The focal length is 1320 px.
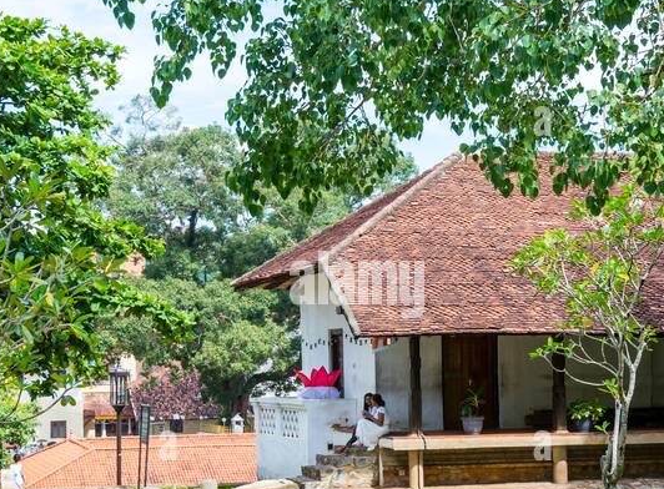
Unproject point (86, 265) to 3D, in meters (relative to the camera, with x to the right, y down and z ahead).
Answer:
(-2.11, 0.18, 11.43)

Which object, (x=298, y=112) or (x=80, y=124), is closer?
(x=298, y=112)

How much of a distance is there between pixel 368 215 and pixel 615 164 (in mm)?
16313

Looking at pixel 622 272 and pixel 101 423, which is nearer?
pixel 622 272

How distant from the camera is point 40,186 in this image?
1119 cm

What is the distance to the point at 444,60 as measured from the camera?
11.5m

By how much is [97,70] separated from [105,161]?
4.44ft

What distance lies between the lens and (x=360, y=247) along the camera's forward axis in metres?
24.2

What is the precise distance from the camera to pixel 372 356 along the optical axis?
2478cm

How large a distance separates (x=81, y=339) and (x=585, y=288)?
816 centimetres

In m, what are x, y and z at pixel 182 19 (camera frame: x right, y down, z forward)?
(-1.21, -1.82, 10.90)

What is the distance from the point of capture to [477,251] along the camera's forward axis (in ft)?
81.5

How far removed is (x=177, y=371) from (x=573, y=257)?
2163 centimetres

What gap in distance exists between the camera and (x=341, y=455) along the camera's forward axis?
78.1 ft

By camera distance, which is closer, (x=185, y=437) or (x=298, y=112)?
(x=298, y=112)

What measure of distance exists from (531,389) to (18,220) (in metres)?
15.7

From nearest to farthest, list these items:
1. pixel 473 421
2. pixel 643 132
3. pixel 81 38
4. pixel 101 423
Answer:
pixel 643 132 < pixel 81 38 < pixel 473 421 < pixel 101 423

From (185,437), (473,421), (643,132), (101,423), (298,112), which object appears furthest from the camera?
(101,423)

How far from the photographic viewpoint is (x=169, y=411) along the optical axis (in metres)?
39.2

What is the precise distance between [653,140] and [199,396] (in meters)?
30.5

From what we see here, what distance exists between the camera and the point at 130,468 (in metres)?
28.7

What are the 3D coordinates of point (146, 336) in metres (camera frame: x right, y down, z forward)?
(-5.12, 2.55, 36.48)

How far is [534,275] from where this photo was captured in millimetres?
19607
